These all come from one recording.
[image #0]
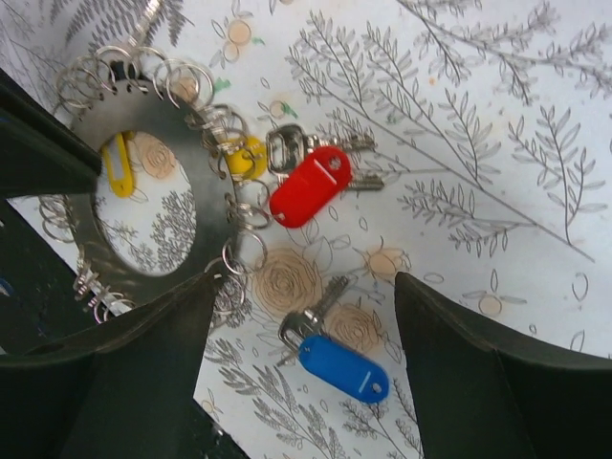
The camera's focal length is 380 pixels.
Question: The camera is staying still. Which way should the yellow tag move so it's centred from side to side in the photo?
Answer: right

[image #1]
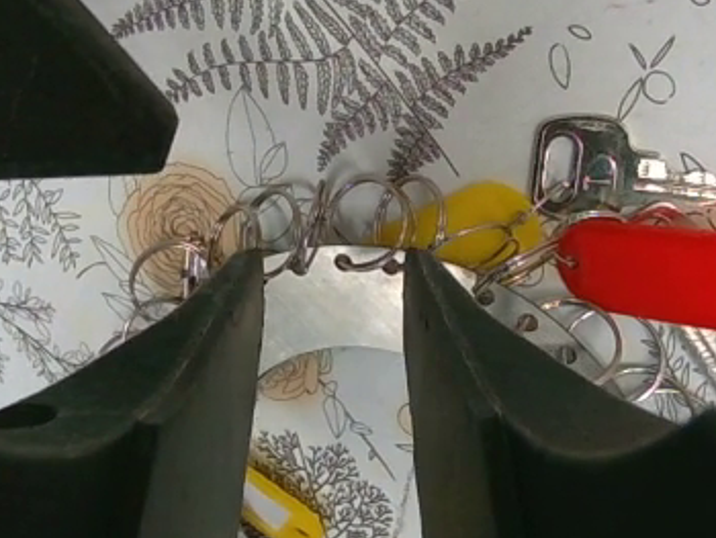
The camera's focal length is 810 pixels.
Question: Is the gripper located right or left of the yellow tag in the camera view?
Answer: left

